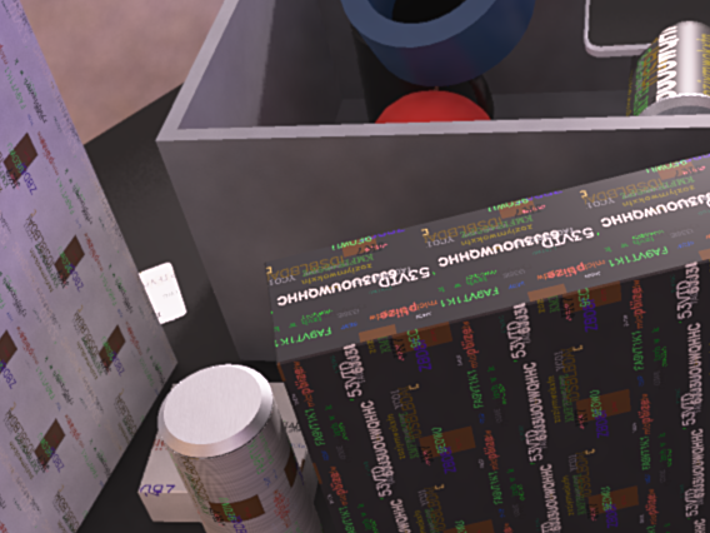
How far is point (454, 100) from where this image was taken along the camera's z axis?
29.36 inches

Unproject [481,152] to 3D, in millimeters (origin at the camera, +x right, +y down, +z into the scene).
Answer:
(61, -55, 623)

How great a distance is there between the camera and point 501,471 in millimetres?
566

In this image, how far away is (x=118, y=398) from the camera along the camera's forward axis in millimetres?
729

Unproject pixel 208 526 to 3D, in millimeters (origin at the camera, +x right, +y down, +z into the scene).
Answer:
(-69, 121, 603)

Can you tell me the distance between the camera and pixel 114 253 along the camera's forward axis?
0.709m

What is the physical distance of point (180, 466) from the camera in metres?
0.570

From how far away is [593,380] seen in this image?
1.753ft

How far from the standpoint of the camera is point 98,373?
708 millimetres

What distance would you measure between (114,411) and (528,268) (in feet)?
1.009

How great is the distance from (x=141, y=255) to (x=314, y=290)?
0.362 m

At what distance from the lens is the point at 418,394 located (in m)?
0.525

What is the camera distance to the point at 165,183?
3.015ft

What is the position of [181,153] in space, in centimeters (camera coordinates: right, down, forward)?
(-9.0, -5.8, 66.5)
